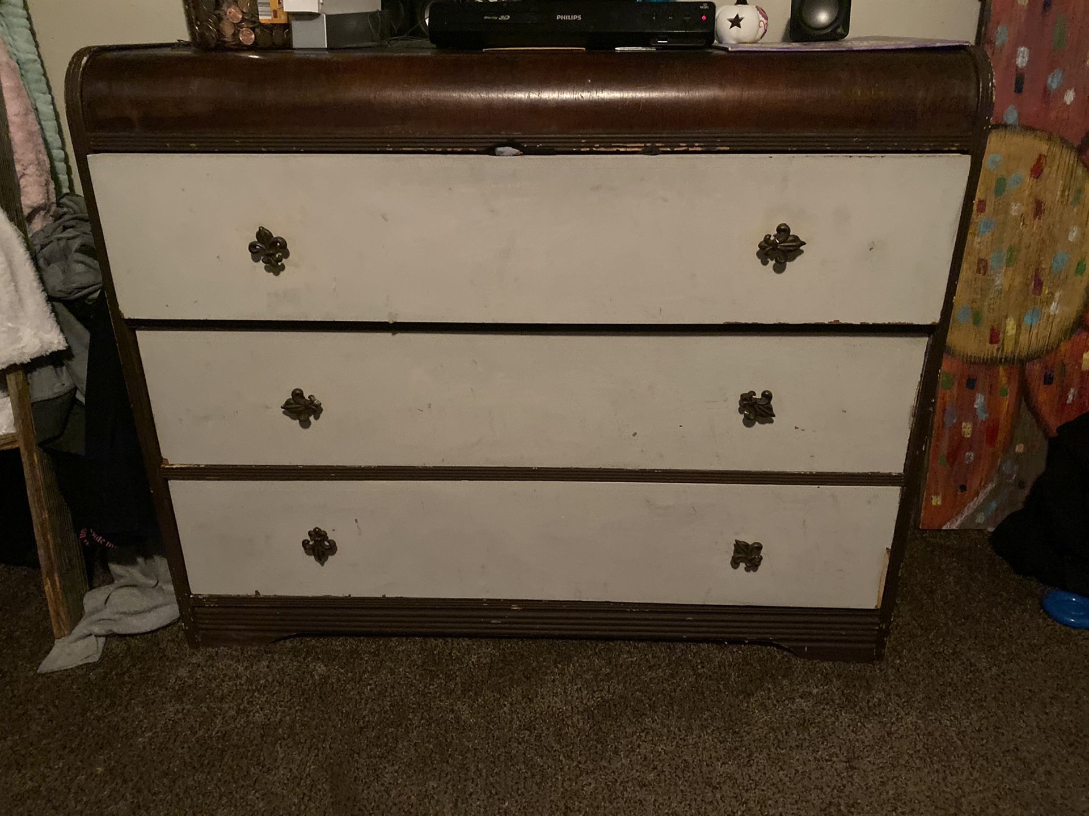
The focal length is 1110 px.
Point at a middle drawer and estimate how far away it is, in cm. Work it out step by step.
Location: (536, 402)
Edge pixels: (150, 391), (912, 402)
Apparent size = √((912 − 150)² + (402 − 391)²) = 762 px
Real size ≈ 102.5 cm
Depth = focal length × real size / apparent size = 1110 × 102.5 / 762 = 149.3 cm
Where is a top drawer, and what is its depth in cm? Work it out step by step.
Location: (527, 238)
Edge pixels: (109, 238), (952, 238)
Apparent size = 952 − 109 = 843 px
Real size ≈ 105.7 cm
Depth = focal length × real size / apparent size = 1110 × 105.7 / 843 = 139.2 cm
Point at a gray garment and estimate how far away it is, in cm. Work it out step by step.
Location: (61, 286)
Edge pixels: (59, 395), (72, 192)
Apparent size = √((72 − 59)² + (395 − 192)²) = 203 px
Real size ≈ 29.1 cm
Depth = focal length × real size / apparent size = 1110 × 29.1 / 203 = 159.1 cm
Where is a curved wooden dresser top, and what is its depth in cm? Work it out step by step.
Location: (531, 103)
Edge pixels: (73, 103), (988, 103)
Apparent size = 988 − 73 = 915 px
Real size ≈ 110.6 cm
Depth = focal length × real size / apparent size = 1110 × 110.6 / 915 = 134.2 cm
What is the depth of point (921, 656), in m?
1.670
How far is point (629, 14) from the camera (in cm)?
137.2
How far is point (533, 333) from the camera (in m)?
1.462
